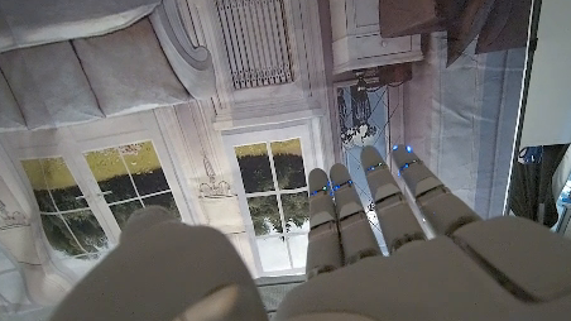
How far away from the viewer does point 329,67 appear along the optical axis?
657mm

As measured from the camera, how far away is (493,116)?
66.6 cm

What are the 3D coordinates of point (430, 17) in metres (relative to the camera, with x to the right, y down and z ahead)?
(0.320, -0.288, 0.603)

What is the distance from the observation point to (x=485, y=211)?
73.8cm

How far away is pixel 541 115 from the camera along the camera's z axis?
1393 millimetres

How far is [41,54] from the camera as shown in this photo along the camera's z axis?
2.180 feet

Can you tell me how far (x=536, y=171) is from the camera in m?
1.608

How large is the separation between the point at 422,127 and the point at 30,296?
4.061 feet

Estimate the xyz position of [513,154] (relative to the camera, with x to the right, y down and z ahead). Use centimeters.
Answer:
(61.5, -1.5, 68.6)

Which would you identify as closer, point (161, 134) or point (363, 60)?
point (363, 60)

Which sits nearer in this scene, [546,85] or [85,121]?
[85,121]

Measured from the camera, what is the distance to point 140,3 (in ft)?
2.094

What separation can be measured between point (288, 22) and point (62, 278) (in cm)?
91.9

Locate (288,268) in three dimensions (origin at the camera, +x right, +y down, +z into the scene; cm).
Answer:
(1.3, 30.1, 83.2)

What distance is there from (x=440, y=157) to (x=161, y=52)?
70.8 centimetres

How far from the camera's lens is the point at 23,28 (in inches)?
25.61

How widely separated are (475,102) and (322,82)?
1.277 ft

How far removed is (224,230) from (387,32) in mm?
632

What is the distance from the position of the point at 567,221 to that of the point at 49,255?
8.147 ft

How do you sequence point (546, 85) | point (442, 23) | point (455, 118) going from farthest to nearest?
1. point (546, 85)
2. point (455, 118)
3. point (442, 23)

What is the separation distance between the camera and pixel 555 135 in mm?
1422

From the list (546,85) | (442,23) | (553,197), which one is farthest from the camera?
(553,197)

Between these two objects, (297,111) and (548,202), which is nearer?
(297,111)
